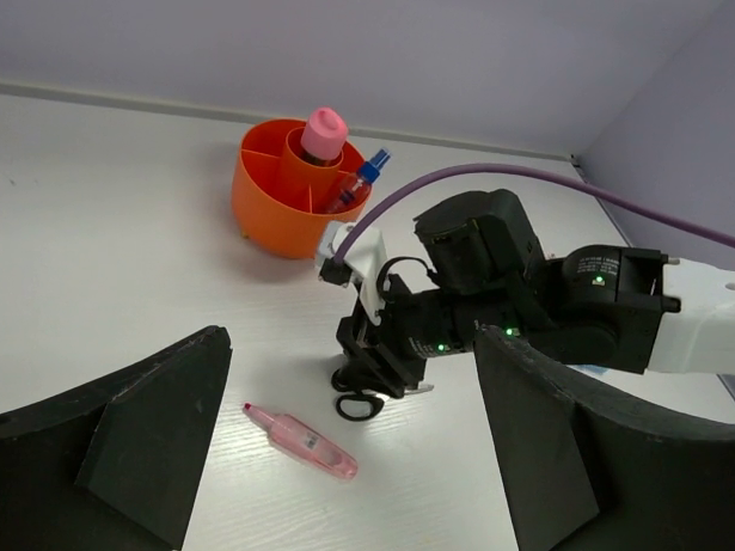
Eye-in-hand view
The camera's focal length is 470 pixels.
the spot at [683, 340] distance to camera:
27.9 cm
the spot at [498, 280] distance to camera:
30.8 cm
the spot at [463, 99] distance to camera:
78.3 cm
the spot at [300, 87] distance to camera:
68.0 cm
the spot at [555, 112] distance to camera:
86.9 cm
